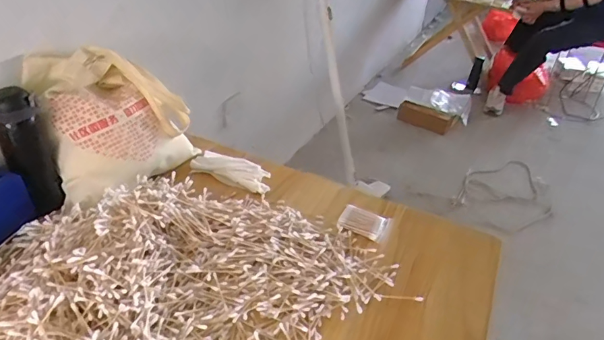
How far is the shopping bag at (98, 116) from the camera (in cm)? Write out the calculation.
Endpoints: (37, 53), (93, 200)
Actual size ≈ 29.0 cm
Size in pixels = √((93 - 37)² + (200 - 53)²) = 157 px
Focal length ≈ 440 px
Depth = focal length · actual size / size in pixels = 440 · 29.0 / 157 = 81.3 cm
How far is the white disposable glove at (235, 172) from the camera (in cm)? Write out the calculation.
Endpoints: (189, 163), (270, 188)
Actual size ≈ 17.1 cm
Size in pixels = √((270 - 189)² + (188 - 163)²) = 85 px
Depth = focal length · actual size / size in pixels = 440 · 17.1 / 85 = 88.5 cm
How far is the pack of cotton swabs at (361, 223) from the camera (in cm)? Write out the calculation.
Endpoints: (340, 215), (388, 232)
Actual size ≈ 9.2 cm
Size in pixels = √((388 - 340)² + (232 - 215)²) = 51 px
Depth = focal length · actual size / size in pixels = 440 · 9.2 / 51 = 79.4 cm
